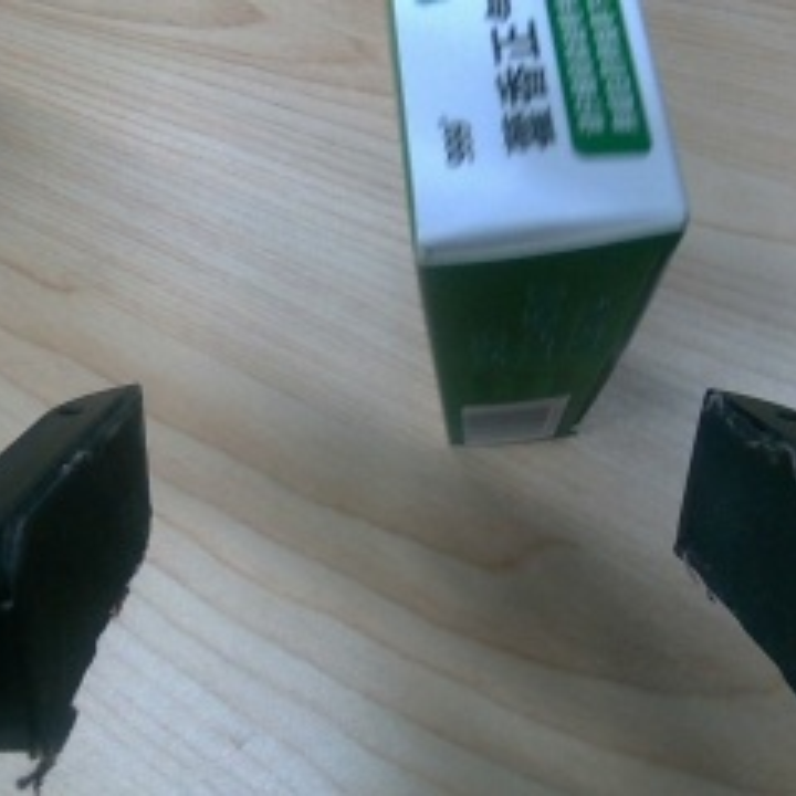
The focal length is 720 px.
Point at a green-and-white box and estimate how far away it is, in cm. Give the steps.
Pixel: (548, 194)
Opposite edges: (415, 225), (686, 197)
Size in the image = √((686 - 415)² + (225 - 197)²) = 272 px
Real size ≈ 2.7 cm
Distance = focal length × real size / size in the image = 720 × 2.7 / 272 = 7.1 cm
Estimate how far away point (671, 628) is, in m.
0.144
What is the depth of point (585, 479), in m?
0.155
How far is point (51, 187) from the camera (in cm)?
19.8
